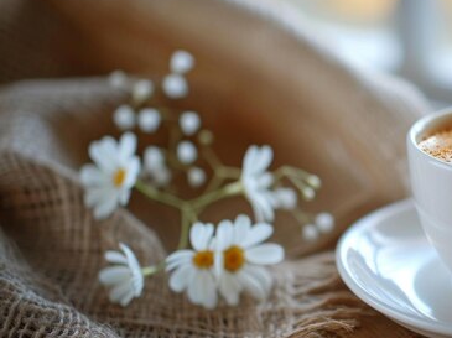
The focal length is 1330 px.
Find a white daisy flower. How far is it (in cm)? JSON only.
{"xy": [110, 173], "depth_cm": 56.9}
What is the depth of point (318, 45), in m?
0.701
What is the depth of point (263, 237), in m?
0.535
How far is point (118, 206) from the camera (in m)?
0.572
